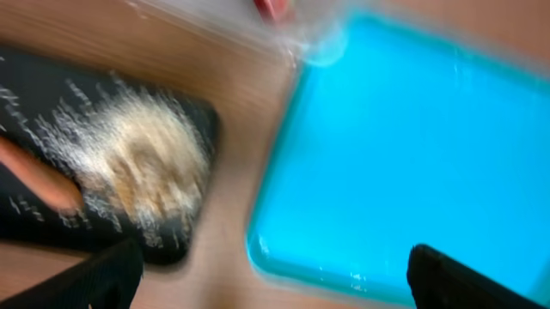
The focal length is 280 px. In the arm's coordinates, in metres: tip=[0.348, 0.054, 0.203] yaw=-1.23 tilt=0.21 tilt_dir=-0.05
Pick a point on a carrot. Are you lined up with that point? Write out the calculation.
Carrot: at (52, 187)
Going straight down, the gripper lands at: (258, 136)
Gap right in the picture ≈ -0.202 m
Gap up in the picture ≈ -0.046 m
Picture right, in the arm's axes = (cos(yaw), sin(yaw)) = (cos(-1.23), sin(-1.23)) = (0.334, -0.942)
Picture up, in the arm's axes = (-sin(yaw), cos(yaw)) = (0.942, 0.334)
Move = gap right × picture right + gap up × picture up = -0.202 × (0.334, -0.942) + (-0.046) × (0.942, 0.334) = (-0.111, 0.175) m
New position = tip + move = (0.348, 0.054) + (-0.111, 0.175) = (0.237, 0.229) m
Distance to move = √((-0.111)² + 0.175²) = 0.207 m
Lined up (within 0.02 m)? 0.207 ≥ 0.02, so no
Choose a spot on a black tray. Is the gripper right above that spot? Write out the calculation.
Black tray: at (39, 80)
Going straight down, the gripper lands at: (258, 136)
Gap right in the picture ≈ -0.209 m
Gap up in the picture ≈ 0.055 m
Picture right, in the arm's axes = (cos(yaw), sin(yaw)) = (cos(-1.23), sin(-1.23)) = (0.334, -0.942)
Picture up, in the arm's axes = (-sin(yaw), cos(yaw)) = (0.942, 0.334)
Move = gap right × picture right + gap up × picture up = -0.209 × (0.334, -0.942) + 0.055 × (0.942, 0.334) = (-0.018, 0.215) m
New position = tip + move = (0.348, 0.054) + (-0.018, 0.215) = (0.330, 0.269) m
Distance to move = √((-0.018)² + 0.215²) = 0.216 m
Lined up (within 0.02 m)? 0.216 ≥ 0.02, so no
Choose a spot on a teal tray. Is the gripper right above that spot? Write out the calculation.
Teal tray: at (409, 166)
Going straight down, the gripper lands at: (258, 136)
Gap right in the picture ≈ 0.173 m
Gap up in the picture ≈ -0.034 m
Picture right, in the arm's axes = (cos(yaw), sin(yaw)) = (cos(-1.23), sin(-1.23)) = (0.334, -0.942)
Picture up, in the arm's axes = (-sin(yaw), cos(yaw)) = (0.942, 0.334)
Move = gap right × picture right + gap up × picture up = 0.173 × (0.334, -0.942) + (-0.034) × (0.942, 0.334) = (0.026, -0.174) m
New position = tip + move = (0.348, 0.054) + (0.026, -0.174) = (0.374, -0.120) m
Distance to move = √(0.026² + (-0.174)²) = 0.176 m
Lined up (within 0.02 m)? 0.176 ≥ 0.02, so no
